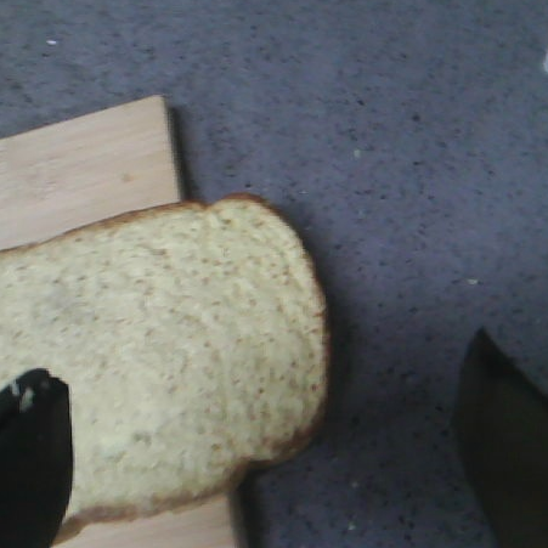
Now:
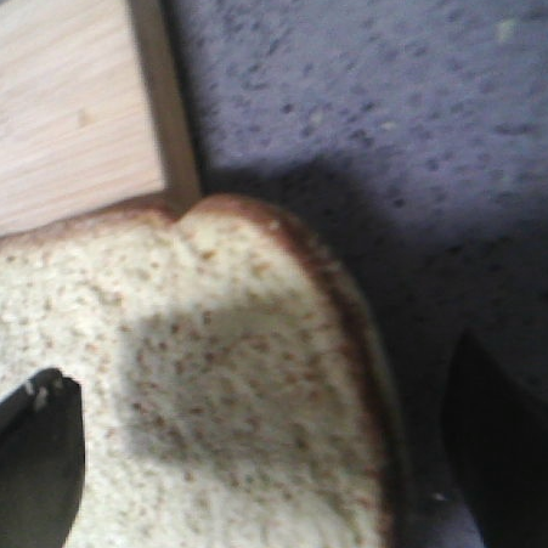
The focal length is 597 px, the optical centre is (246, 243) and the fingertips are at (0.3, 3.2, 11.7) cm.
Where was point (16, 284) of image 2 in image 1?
[81, 254]
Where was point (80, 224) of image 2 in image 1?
[143, 212]
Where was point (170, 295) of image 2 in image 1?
[203, 243]
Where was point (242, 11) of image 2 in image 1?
[223, 141]
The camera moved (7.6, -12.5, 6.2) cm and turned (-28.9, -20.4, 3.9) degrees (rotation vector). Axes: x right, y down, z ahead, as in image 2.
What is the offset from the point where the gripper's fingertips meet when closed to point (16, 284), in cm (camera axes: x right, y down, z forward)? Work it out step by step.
Same point in image 1: (81, 254)
Lens distortion: small
Corrected for the turn = (81, 254) rotated by (28.9, 20.4, -3.9) degrees = (286, -65)
Shift in y = -65 − 284 = -349 px
Pixels from centre = -65 − 243 = -308 px
Depth = (focal length × move down − pixels from centre × move ahead) / shift = (597 × (-12.5) − (-308) × 6.2) / (-349) = (-7462.5 − (-1909.6)) / (-349) = -5552.9 / (-349) = 15.9 cm
Right of the camera = (x − centre x) × depth / focal length = (16 − 246) × 15.9 / 597 = -6.1 cm
Down from the camera = (y − centre y) × depth / focal length = (284 − 243) × 15.9 / 597 = 1.1 cm
Offset = (right, down, depth) − fingertips = (-6.1, 1.1, 15.9) − (0.3, 3.2, 11.7) = (-6.4, -2.1, 4.2) cm
Would closing now pinch that exact spot? no
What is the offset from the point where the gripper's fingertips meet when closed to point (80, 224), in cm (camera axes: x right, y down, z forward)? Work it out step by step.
Same point in image 1: (143, 212)
Lens distortion: small
Corrected for the turn = (143, 212) rotated by (28.9, 20.4, -3.9) degrees = (349, -131)
Shift in y = -131 − 224 = -355 px
Pixels from centre = -131 − 243 = -374 px
Depth = (focal length × move down − pixels from centre × move ahead) / shift = (597 × (-12.5) − (-374) × 6.2) / (-355) = (-7462.5 − (-2318.8)) / (-355) = -5143.7 / (-355) = 14.5 cm
Right of the camera = (x − centre x) × depth / focal length = (80 − 246) × 14.5 / 597 = -4.0 cm
Down from the camera = (y − centre y) × depth / focal length = (224 − 243) × 14.5 / 597 = -0.5 cm
Offset = (right, down, depth) − fingertips = (-4.0, -0.5, 14.5) − (0.3, 3.2, 11.7) = (-4.3, -3.7, 2.8) cm
Would closing now pinch that exact spot? no
